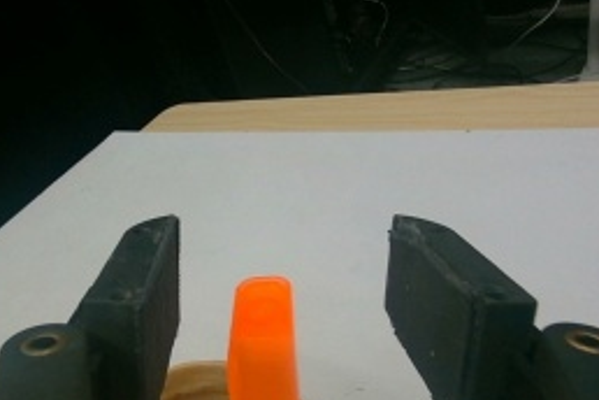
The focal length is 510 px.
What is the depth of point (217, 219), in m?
0.38
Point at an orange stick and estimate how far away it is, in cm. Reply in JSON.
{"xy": [265, 384], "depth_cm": 11.2}
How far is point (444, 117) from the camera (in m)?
0.41
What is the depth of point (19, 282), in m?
0.41
